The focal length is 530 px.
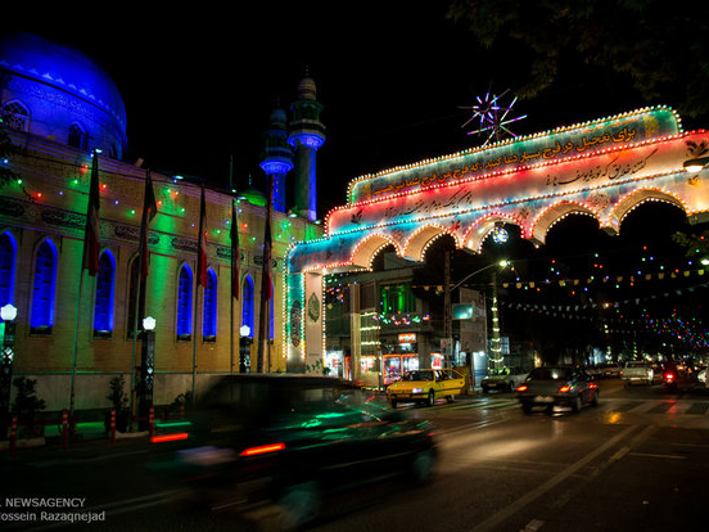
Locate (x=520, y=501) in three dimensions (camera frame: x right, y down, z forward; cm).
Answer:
(215, 305, 697)

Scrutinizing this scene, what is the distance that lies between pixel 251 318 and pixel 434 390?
9.55 meters

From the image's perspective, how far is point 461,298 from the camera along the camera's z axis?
4440cm

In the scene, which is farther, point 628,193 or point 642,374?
point 642,374

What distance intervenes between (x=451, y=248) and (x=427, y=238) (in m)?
23.1

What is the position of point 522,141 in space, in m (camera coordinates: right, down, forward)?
(6.25, -4.62, 20.13)

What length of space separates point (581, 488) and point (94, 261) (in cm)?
1658

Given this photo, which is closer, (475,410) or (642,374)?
(475,410)

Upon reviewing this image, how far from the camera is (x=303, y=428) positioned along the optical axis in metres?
6.91

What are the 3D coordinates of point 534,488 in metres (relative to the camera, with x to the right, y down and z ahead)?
(2.56, 3.16, 7.66)

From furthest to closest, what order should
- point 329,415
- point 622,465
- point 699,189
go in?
point 699,189 → point 622,465 → point 329,415

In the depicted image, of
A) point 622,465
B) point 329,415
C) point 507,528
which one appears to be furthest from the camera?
point 622,465

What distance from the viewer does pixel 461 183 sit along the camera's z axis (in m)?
21.2

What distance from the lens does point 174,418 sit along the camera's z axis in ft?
67.2

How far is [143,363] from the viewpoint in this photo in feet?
57.3

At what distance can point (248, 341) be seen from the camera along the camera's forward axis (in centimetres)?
2375

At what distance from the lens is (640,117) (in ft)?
59.2

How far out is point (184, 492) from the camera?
654cm

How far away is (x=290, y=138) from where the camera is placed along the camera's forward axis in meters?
36.8

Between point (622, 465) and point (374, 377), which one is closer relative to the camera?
point (622, 465)

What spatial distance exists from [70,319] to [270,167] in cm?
2697

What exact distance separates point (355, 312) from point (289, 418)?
2167 cm

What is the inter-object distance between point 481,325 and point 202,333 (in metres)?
29.3
